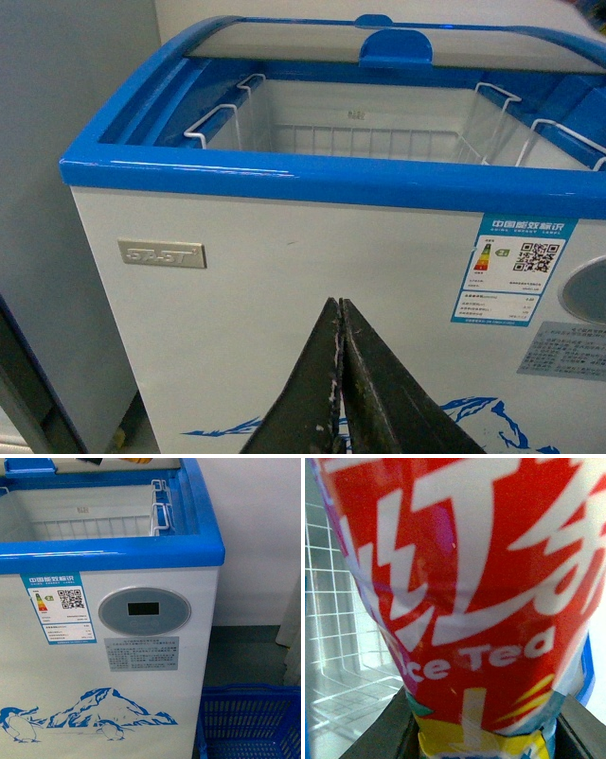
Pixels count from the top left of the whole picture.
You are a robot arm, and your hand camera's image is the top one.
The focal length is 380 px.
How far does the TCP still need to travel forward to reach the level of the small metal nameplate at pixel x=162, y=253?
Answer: Approximately 17 cm.
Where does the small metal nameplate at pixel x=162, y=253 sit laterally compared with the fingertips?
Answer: It's 12 cm to the left.
